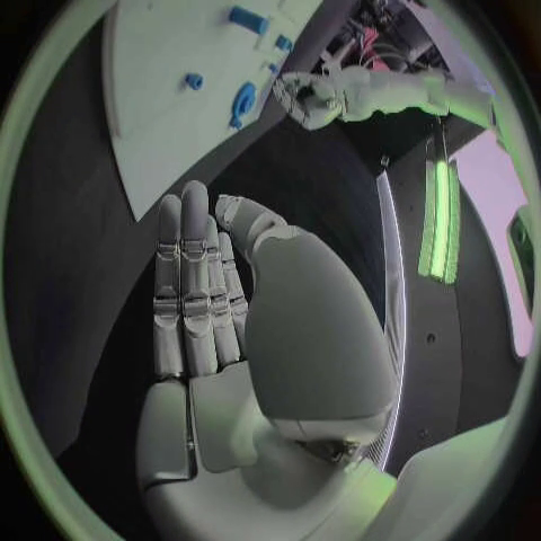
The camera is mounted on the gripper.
From the lens, pixel (139, 167) is about 12.0 centimetres away.
